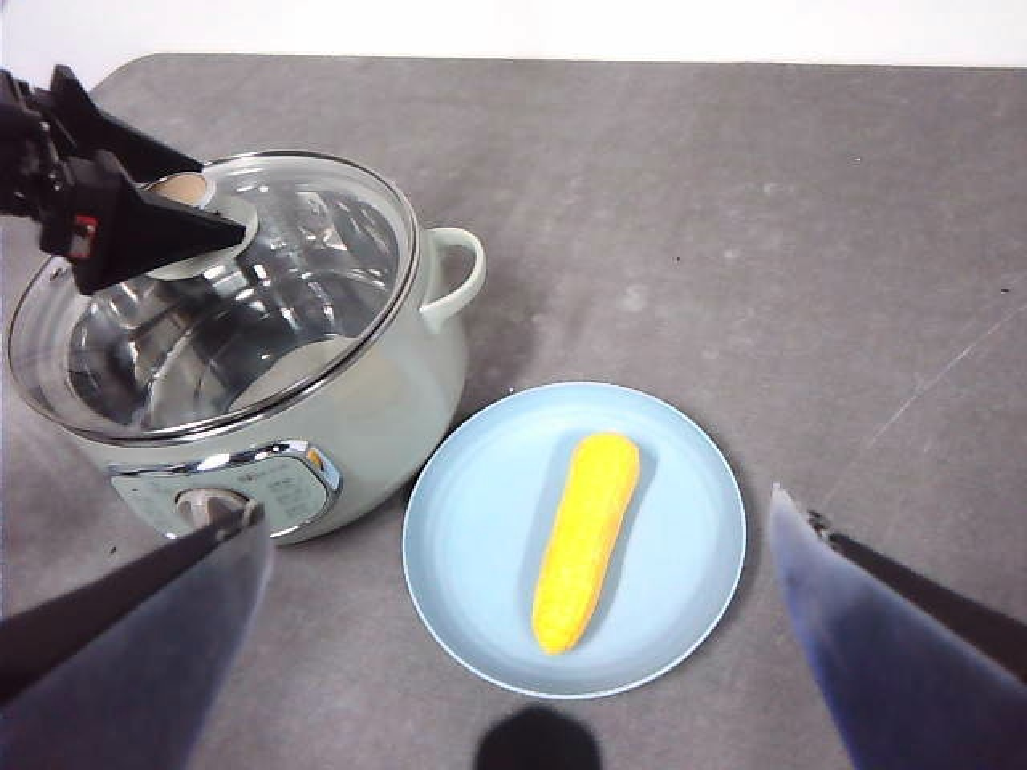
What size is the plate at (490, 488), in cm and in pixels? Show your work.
Physical size ~ 19.7 cm
Edge pixels: (403, 541), (743, 541)
Size in pixels = 743 - 403 = 340 px
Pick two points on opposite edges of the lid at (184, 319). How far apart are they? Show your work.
Physical size ~ 23.3 cm
Edge pixels: (37, 409), (397, 192)
Size in pixels = sqrt((397 - 37)**2 + (409 - 192)**2) = 420 px
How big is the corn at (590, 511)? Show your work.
Physical size ~ 13.1 cm
Edge pixels: (545, 650), (616, 434)
Size in pixels = sqrt((616 - 545)**2 + (650 - 434)**2) = 227 px
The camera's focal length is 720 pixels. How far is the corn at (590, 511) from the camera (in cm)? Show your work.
Depth = focal length * physical size / size in pixels = 720 * 13.1 / 227 = 41.6 cm
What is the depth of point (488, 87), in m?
0.774
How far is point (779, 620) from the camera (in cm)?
39.2
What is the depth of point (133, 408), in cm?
45.6
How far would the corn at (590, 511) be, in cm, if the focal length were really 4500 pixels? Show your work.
Depth = focal length * physical size / size in pixels = 4500 * 13.1 / 227 = 259.7 cm
